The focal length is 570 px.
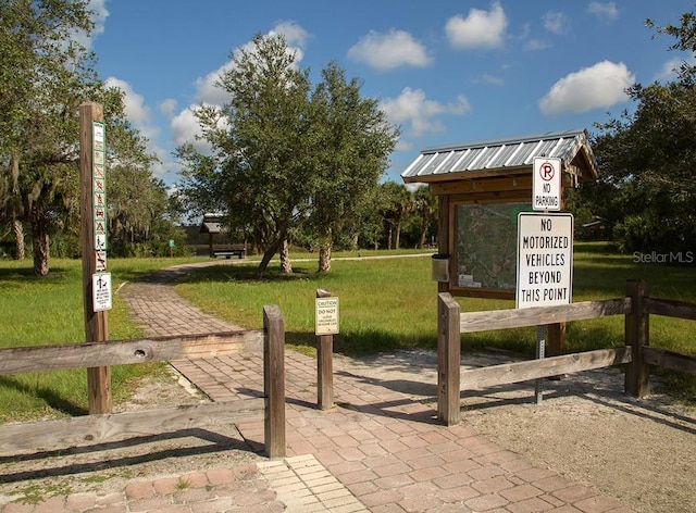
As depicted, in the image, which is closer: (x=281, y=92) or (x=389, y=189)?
(x=281, y=92)

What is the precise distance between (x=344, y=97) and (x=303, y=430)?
18.3 metres

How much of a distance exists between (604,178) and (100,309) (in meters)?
15.5

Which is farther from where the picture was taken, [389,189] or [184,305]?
[389,189]

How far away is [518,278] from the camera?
5574 millimetres

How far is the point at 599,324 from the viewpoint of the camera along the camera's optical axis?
34.0ft

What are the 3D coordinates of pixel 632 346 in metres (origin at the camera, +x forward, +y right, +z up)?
(5.98, 2.96, -0.94)

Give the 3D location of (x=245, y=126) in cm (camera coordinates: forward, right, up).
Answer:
(1972, -353, 447)

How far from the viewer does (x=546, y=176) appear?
5703mm

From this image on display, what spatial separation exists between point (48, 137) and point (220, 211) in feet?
22.9

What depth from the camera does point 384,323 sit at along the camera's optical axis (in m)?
10.9

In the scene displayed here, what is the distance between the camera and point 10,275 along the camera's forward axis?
2170cm

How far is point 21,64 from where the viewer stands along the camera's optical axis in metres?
14.3

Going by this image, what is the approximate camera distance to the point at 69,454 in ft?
14.6

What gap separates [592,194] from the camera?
19891mm

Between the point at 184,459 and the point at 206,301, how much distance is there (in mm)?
10769

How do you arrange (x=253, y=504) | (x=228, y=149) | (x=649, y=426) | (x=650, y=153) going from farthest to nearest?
(x=228, y=149) → (x=650, y=153) → (x=649, y=426) → (x=253, y=504)

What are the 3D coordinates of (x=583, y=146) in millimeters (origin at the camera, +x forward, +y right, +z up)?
(6680, 2743, 1286)

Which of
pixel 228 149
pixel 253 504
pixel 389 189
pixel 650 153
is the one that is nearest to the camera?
pixel 253 504

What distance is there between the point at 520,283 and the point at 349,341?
4.08 m

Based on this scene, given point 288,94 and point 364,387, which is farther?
point 288,94

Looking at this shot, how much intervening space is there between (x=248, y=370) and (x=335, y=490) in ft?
11.9

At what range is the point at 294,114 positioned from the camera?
65.3ft
